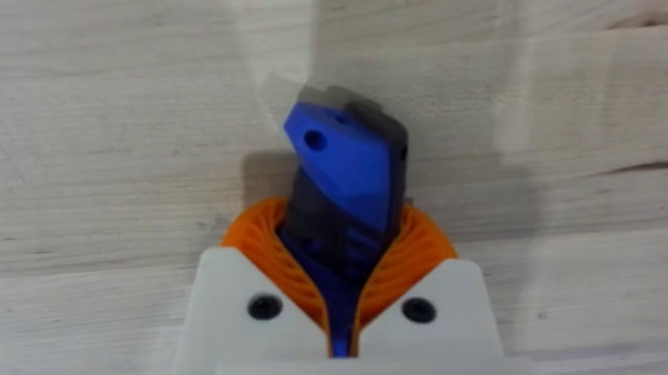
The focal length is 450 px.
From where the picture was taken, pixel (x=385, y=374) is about 0.092 m away.
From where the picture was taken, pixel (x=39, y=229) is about 0.151 m away.
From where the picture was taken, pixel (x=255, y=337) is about 0.104 m away.
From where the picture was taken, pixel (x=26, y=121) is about 0.132 m away.
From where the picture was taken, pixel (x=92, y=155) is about 0.138 m away.
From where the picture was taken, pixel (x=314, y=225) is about 0.144 m away.
